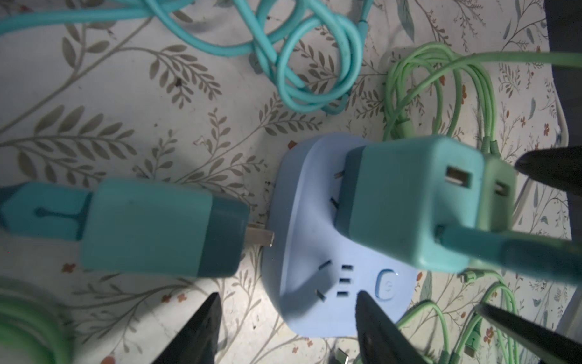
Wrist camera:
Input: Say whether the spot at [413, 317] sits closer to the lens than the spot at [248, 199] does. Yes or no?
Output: no
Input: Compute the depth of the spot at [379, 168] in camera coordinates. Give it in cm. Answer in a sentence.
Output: The distance from the camera to the spot at [379, 168] is 8.3 cm.
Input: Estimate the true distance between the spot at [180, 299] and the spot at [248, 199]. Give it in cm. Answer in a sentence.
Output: The vector from the spot at [180, 299] to the spot at [248, 199] has a length of 5.6 cm.
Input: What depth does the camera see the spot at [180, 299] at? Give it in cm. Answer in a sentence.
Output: Along the camera's viewing axis, the spot at [180, 299] is 10.5 cm out.
